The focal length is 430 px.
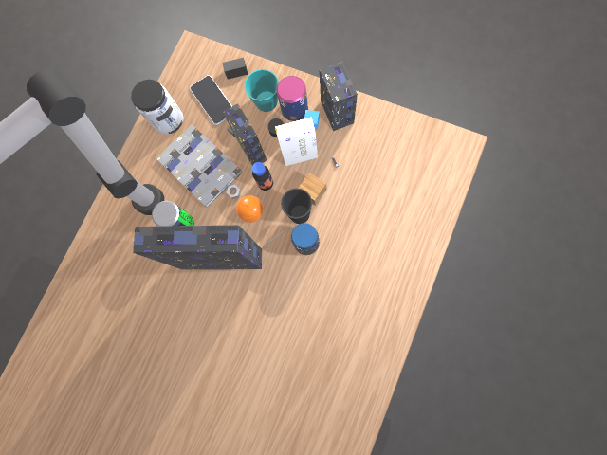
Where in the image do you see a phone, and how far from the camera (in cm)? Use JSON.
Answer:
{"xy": [211, 99], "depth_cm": 119.7}

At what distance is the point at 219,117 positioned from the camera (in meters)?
1.184

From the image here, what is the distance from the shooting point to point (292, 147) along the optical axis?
1043mm

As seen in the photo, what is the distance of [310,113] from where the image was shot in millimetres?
1140

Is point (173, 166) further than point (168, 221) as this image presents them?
Yes

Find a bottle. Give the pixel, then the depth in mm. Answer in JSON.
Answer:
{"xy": [262, 176], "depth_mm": 1050}

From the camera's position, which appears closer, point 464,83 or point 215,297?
point 215,297

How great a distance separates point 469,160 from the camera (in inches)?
44.17

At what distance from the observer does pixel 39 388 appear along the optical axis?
1.070 meters

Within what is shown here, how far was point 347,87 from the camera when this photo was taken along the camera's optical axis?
101.7 cm

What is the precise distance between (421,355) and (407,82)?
131.2 centimetres

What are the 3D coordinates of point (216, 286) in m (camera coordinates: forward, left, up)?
(1.095, 0.219, -0.150)

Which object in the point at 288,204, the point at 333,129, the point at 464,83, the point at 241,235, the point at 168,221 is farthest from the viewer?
the point at 464,83

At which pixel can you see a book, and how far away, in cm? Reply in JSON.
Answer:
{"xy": [199, 165], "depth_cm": 114.9}

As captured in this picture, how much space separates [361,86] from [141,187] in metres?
1.454

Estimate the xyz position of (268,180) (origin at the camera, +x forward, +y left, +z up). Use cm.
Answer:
(108.6, 8.7, 11.8)

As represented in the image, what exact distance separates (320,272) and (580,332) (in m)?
1.436

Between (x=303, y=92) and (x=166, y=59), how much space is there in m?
1.511

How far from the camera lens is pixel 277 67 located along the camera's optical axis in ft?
3.981

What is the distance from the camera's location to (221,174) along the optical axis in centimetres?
113.9

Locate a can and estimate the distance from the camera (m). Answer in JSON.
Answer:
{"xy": [292, 98], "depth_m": 1.070}
